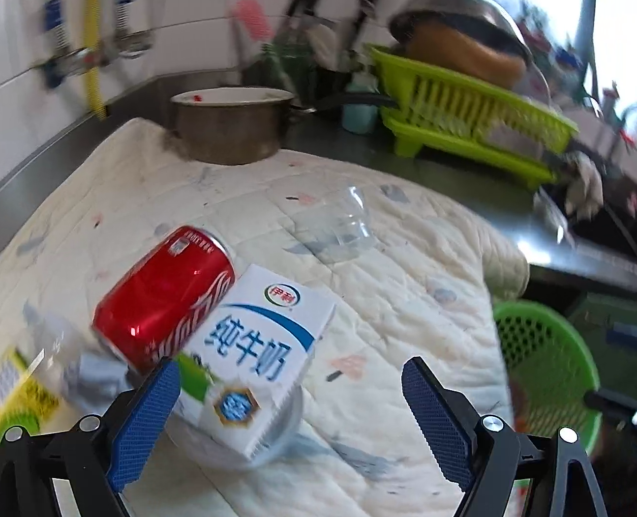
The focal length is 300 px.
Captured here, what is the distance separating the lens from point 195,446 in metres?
0.124

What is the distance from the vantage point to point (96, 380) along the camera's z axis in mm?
122

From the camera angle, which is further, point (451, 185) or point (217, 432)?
point (451, 185)

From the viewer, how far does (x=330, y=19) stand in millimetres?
555

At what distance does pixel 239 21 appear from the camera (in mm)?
412

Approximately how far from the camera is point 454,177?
1.559ft

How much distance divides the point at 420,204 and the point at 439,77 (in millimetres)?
214

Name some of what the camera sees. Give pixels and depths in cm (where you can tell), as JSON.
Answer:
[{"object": "red can", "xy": [163, 297], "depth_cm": 17.6}, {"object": "white milk carton", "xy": [249, 359], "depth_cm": 15.4}, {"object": "pale lid", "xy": [273, 432]}, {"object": "blurred yellow packet", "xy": [5, 403]}]

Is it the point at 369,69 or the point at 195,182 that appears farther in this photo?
the point at 369,69

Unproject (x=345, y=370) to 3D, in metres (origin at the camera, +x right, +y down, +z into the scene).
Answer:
(0.021, 0.082, 0.213)

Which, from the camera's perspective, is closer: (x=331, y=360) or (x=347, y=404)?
(x=347, y=404)

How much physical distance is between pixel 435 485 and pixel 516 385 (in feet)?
1.278

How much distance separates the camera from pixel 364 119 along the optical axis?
1.752 feet

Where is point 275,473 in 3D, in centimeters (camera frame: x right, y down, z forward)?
(-2.5, 13.6, 15.5)

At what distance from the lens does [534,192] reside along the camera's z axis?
0.509m

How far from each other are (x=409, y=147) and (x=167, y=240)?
43.4 centimetres

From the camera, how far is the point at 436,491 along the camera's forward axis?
149 millimetres

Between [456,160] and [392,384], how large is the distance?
0.482m
